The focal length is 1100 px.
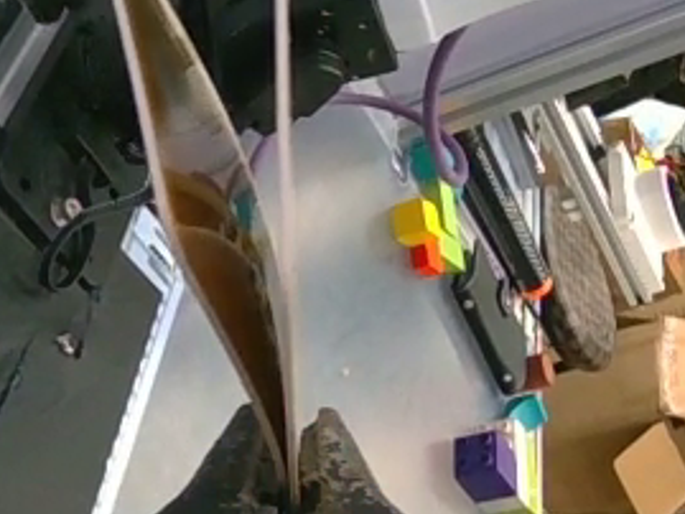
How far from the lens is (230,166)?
0.129 metres

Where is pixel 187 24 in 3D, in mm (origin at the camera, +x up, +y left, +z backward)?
(95, 64, -449)

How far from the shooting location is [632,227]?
4.775 feet

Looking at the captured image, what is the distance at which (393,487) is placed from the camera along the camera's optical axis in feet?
2.171

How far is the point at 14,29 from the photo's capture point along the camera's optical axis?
18.46 inches

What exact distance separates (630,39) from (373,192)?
0.214 metres

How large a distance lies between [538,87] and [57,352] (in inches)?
20.15

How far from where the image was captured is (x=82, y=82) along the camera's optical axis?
1.551 feet

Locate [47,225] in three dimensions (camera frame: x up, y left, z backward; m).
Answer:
(0.012, 0.118, -0.431)

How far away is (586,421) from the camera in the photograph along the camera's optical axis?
9.938ft

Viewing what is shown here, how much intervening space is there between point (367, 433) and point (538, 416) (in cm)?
28.8

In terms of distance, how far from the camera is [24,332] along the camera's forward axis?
40.9cm

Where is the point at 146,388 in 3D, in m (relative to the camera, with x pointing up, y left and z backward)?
(-0.056, 0.084, -0.465)

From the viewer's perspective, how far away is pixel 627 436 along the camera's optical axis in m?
2.962

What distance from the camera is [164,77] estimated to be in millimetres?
119
